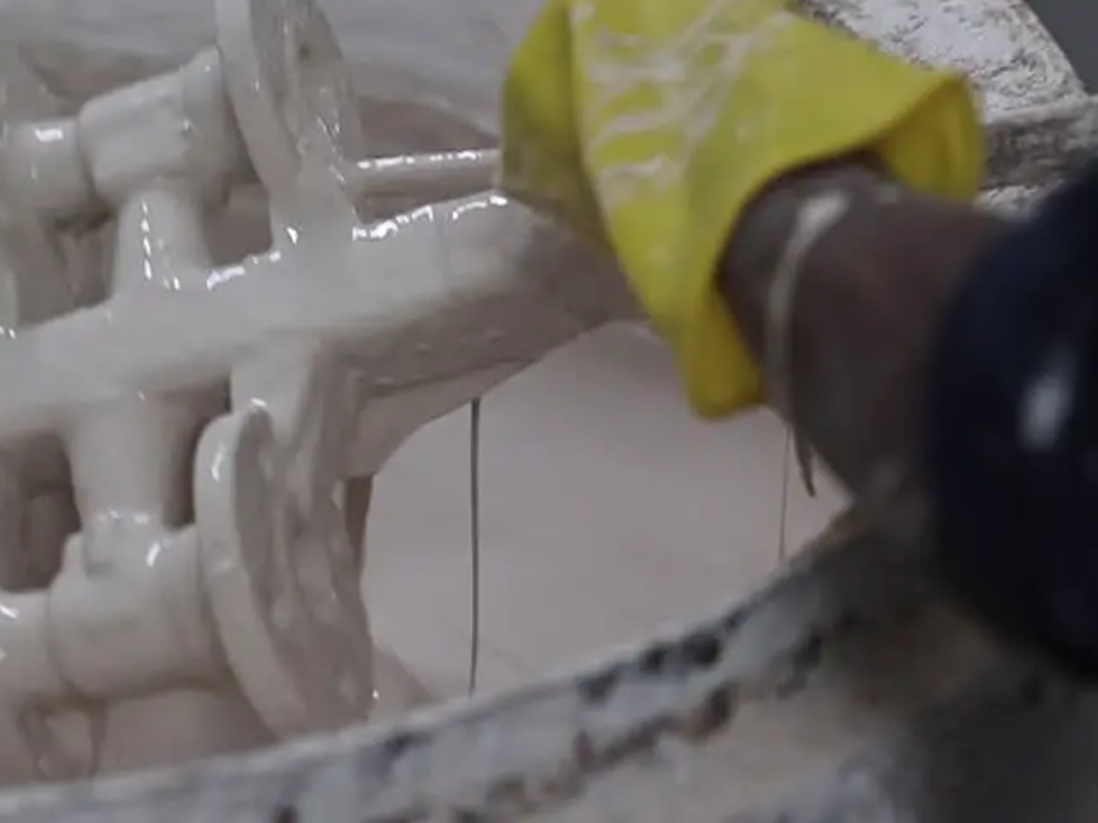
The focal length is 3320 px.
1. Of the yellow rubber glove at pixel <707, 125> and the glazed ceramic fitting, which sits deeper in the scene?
The glazed ceramic fitting
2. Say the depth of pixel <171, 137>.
Around 121.1 cm
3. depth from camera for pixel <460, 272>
Around 114.3 cm
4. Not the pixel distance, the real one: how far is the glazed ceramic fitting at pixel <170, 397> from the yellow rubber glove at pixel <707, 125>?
Around 27.3 cm
